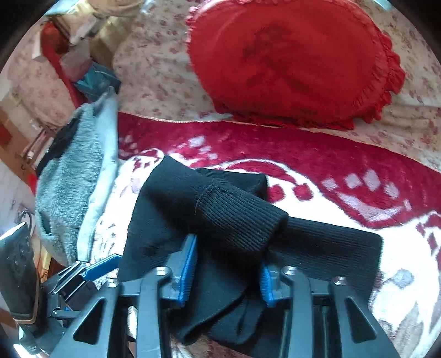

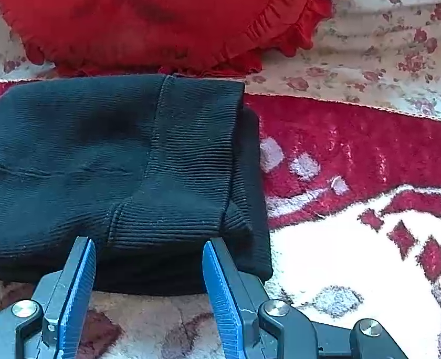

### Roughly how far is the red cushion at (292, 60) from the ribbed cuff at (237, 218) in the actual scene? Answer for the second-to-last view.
24.8 cm

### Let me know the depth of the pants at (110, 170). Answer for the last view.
About 18.0 cm.

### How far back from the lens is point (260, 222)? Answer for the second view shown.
17.6 cm from the camera.

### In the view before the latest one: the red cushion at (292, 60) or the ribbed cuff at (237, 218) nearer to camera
Closer: the ribbed cuff

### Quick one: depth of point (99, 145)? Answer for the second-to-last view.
It's about 34.5 cm away.

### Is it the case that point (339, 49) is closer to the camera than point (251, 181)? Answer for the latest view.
No

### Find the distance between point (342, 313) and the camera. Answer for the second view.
It's roughly 17.2 cm from the lens.

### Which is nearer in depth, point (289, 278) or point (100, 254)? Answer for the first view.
Point (289, 278) is nearer the lens.

